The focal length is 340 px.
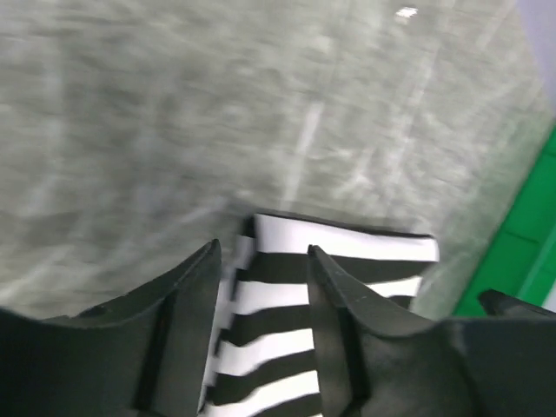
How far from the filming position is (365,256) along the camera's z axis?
0.750ft

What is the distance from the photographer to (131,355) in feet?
0.20

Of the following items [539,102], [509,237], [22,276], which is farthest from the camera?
[509,237]

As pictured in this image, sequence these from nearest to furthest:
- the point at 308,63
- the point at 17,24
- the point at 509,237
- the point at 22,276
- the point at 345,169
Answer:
the point at 17,24
the point at 22,276
the point at 308,63
the point at 345,169
the point at 509,237

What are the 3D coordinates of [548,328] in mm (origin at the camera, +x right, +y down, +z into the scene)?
(26, 11, 32)

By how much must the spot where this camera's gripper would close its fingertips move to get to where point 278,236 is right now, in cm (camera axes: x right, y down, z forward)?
(0.7, -0.4, 3.4)

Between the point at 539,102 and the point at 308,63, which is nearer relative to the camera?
the point at 308,63

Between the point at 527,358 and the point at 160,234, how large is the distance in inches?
6.08

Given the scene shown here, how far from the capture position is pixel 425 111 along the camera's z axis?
26.6 centimetres

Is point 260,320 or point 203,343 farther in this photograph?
point 260,320

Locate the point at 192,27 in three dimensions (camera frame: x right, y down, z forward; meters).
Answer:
(-0.035, -0.076, 0.139)

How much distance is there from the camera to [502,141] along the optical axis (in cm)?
38.3

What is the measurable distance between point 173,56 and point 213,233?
0.09m

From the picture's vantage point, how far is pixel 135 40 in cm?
12.9

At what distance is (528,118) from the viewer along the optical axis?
16.01 inches

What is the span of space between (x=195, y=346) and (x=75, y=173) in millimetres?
82

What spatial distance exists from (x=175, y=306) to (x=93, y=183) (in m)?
0.08

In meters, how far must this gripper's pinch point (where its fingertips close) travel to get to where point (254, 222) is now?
0.04

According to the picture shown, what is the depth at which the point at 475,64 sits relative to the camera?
0.943 feet

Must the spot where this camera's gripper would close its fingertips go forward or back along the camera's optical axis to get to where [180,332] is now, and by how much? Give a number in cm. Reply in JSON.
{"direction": "back", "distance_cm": 5.8}

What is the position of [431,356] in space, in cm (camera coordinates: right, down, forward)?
(1.8, 1.7, 3.9)

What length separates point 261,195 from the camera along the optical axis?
0.636 feet

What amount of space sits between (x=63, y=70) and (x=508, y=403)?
146 millimetres

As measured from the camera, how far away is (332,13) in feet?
0.59

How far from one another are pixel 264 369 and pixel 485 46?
1.024 ft

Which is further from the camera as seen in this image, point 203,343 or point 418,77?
point 418,77

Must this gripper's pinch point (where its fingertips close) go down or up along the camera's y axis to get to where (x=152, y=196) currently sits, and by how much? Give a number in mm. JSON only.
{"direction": "up", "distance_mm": 24}
